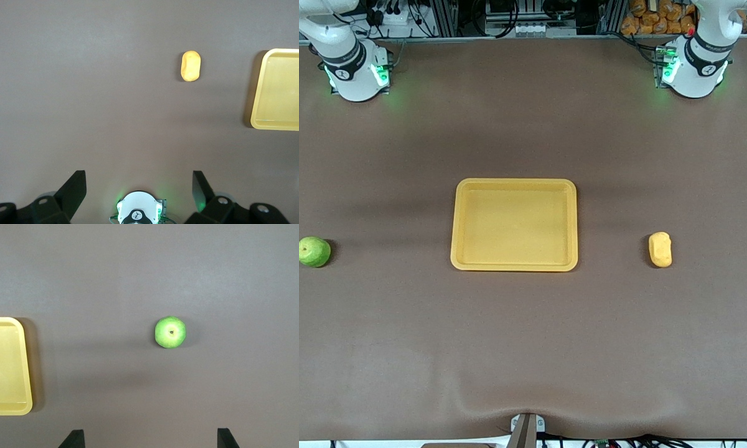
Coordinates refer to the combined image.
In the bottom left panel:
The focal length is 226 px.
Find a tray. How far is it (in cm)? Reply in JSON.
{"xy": [2, 364], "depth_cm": 60.8}
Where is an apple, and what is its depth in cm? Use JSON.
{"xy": [170, 333], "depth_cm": 52.4}
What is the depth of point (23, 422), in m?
0.642
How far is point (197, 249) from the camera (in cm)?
54.9
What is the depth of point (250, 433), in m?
0.639
